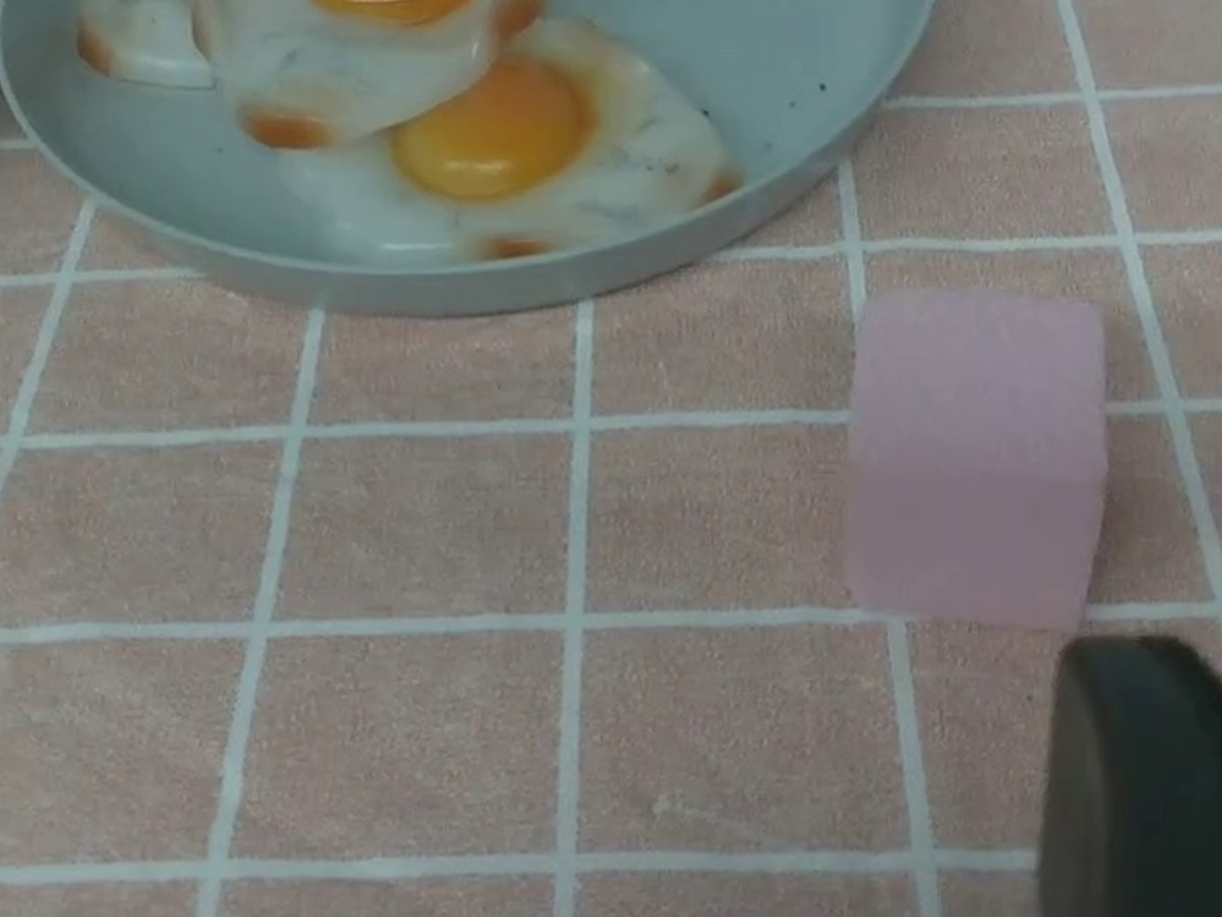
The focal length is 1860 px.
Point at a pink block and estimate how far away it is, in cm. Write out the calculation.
Pixel: (981, 366)
Opposite edges: (963, 619), (991, 294)
Apparent span = sqrt((991 - 963)**2 + (619 - 294)**2) = 326 px
Physical span ~ 4.8 cm
Depth = focal length * physical span / apparent span = 1860 * 4.8 / 326 = 27.4 cm
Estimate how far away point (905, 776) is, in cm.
25.5
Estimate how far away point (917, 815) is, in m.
0.25
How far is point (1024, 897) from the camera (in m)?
0.24
